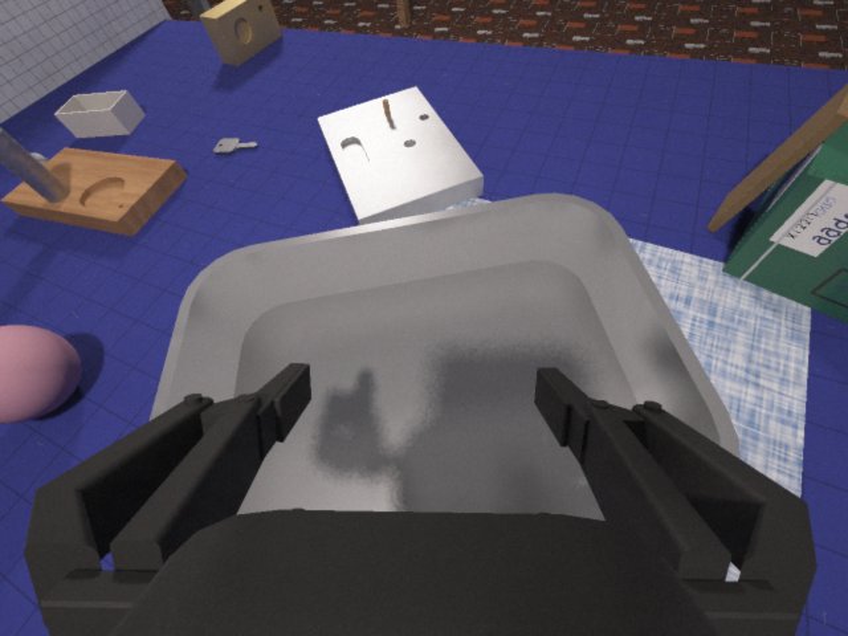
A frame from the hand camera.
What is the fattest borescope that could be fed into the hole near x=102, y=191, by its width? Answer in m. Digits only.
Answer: 0.041
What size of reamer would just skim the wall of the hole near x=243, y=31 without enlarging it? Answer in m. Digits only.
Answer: 0.026
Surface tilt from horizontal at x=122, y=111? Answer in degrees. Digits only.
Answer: 90
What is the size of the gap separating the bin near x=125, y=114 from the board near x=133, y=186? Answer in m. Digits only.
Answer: 0.048
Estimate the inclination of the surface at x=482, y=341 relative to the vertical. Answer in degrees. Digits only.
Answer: 90
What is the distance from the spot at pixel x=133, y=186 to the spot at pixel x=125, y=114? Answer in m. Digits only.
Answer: 0.154
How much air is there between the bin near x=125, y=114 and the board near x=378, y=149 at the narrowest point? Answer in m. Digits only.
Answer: 0.242
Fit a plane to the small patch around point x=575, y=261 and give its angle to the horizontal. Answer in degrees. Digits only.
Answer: 90
